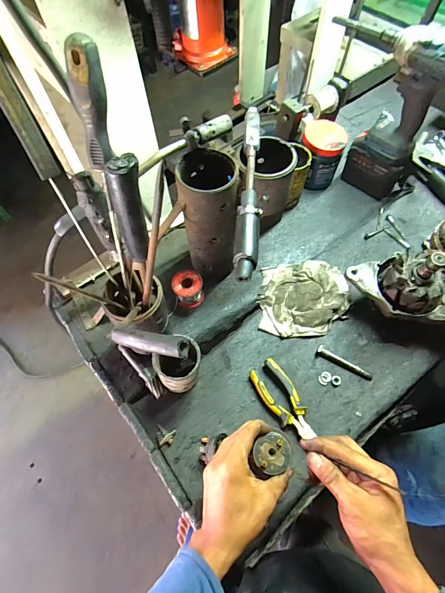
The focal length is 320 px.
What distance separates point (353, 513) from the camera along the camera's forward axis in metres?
0.326

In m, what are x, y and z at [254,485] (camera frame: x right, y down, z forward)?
(0.038, 0.226, 0.381)

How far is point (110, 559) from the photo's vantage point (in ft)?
3.722

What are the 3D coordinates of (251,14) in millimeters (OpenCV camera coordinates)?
(93, -902, 1022)

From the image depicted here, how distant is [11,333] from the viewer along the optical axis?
61.12 inches

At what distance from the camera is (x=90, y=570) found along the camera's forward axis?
1.119 metres

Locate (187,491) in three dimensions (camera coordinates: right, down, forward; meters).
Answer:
(-0.051, 0.290, 0.474)

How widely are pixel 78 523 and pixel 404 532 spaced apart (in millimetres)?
1276

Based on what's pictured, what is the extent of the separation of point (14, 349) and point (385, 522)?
5.441 feet

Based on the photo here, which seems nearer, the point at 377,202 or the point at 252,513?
the point at 252,513

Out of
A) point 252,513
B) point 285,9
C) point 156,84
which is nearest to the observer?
point 252,513

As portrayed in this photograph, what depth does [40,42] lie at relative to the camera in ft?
1.099

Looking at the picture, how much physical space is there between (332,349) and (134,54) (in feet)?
2.063

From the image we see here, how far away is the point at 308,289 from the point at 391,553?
0.398 metres

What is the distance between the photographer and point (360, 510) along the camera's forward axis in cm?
32.4

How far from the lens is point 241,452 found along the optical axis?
386 millimetres

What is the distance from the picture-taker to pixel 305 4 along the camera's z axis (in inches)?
68.58

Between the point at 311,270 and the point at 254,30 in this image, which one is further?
the point at 254,30

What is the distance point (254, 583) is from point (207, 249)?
1.530ft

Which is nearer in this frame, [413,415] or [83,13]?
[83,13]

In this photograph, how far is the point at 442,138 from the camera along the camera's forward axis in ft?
2.626

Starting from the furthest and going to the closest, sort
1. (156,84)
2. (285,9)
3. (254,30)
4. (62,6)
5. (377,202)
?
(156,84) → (285,9) → (254,30) → (377,202) → (62,6)

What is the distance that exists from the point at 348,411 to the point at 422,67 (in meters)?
0.572
